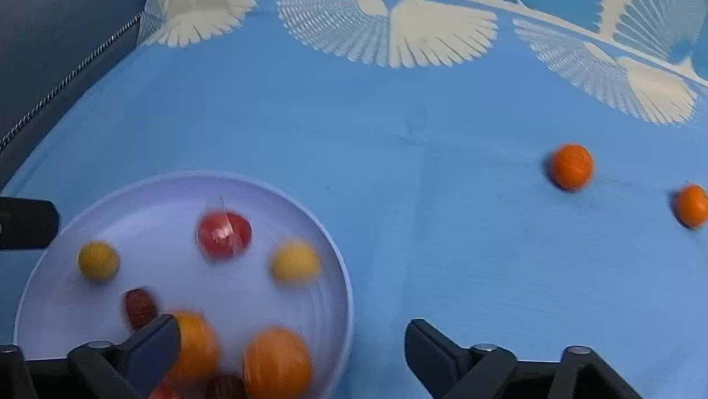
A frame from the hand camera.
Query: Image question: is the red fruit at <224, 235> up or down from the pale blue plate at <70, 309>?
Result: up
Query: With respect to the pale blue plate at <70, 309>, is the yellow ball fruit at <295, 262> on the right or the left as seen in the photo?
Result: right
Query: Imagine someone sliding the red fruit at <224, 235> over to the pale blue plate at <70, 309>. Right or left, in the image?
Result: left
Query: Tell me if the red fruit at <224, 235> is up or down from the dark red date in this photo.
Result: up
